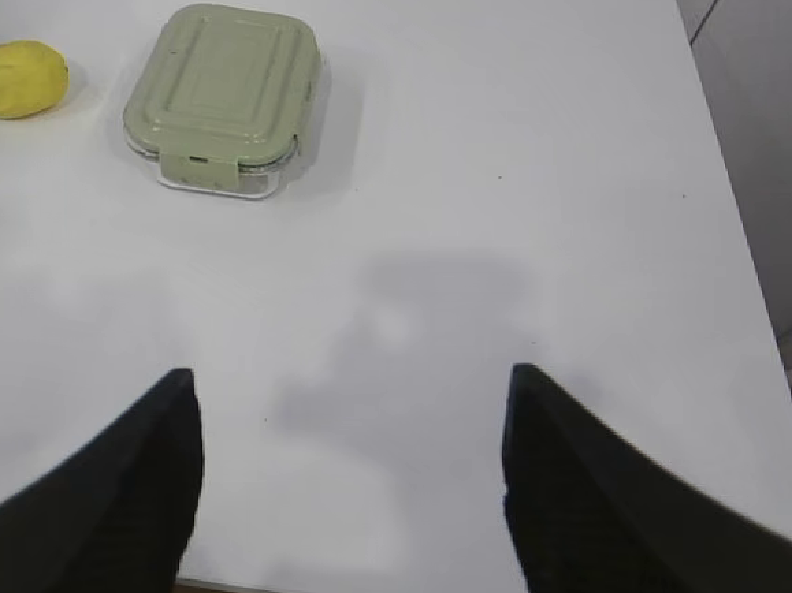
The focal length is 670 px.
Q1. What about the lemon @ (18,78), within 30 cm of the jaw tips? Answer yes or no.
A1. No

